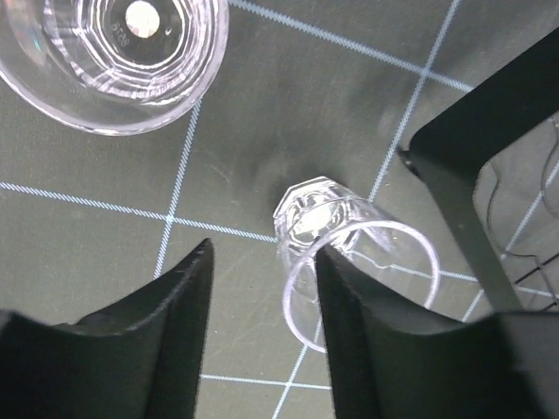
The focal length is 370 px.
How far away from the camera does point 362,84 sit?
0.603 ft

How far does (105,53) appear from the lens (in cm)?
15.8

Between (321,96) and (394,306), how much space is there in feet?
0.409

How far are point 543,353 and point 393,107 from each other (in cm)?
17.4

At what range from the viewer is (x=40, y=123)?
164 millimetres

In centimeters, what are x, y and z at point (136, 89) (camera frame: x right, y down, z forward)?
(-6.5, -5.5, 16.5)

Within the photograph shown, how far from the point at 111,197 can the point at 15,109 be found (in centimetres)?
5.6

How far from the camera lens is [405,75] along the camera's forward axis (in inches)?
7.32

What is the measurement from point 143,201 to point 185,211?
0.86 inches

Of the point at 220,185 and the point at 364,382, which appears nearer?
the point at 364,382

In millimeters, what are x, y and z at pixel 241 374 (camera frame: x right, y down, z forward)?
(-26, 111, 248)

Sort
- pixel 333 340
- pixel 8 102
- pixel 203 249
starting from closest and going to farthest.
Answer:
pixel 333 340 < pixel 203 249 < pixel 8 102

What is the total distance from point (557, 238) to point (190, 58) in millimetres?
257

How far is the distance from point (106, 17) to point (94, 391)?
153mm

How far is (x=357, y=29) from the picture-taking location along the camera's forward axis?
0.173 metres

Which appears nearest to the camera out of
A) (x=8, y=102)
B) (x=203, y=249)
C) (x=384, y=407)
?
(x=384, y=407)

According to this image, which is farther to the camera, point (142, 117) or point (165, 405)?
point (142, 117)

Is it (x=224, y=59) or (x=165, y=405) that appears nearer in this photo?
(x=165, y=405)

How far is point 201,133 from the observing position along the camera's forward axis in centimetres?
17.9

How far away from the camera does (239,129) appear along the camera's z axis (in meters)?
0.182

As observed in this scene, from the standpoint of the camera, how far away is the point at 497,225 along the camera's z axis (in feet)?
0.771

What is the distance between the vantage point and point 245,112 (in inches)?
7.05

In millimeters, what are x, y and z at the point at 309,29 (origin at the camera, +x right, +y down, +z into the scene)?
(14, -83, 169)
